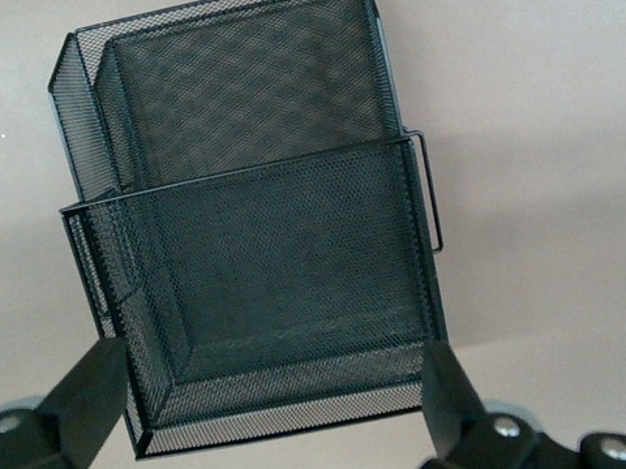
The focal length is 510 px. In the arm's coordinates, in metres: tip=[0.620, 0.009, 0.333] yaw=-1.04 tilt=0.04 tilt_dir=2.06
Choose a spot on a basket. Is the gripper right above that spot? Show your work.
Basket: pixel (247, 227)
Where the gripper would land: (310, 192)
Offset right in the image ≈ -0.064 m
Offset up in the image ≈ -0.034 m
Image right, in the arm's axes = (cos(yaw), sin(yaw)) = (cos(-1.04), sin(-1.04)) = (0.506, -0.862)
Image up, in the arm's axes = (-sin(yaw), cos(yaw)) = (0.862, 0.506)
Move = offset right · image right + offset up · image up = -0.064 · (0.506, -0.862) + (-0.034) · (0.862, 0.506) = (-0.062, 0.038) m
Goal = tip + move = (0.620, 0.009) + (-0.062, 0.038) = (0.558, 0.047) m
Distance to move = √((-0.062)² + 0.038²) = 0.073 m
Lined up (within 0.02 m)? 0.073 ≥ 0.02, so no
